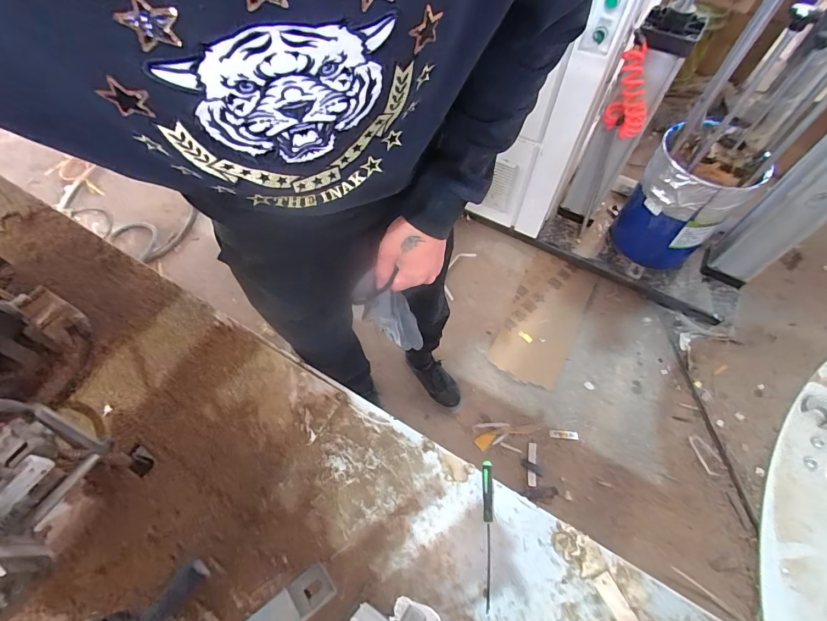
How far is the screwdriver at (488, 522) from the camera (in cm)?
59.3
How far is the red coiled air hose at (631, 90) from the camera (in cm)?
105.5
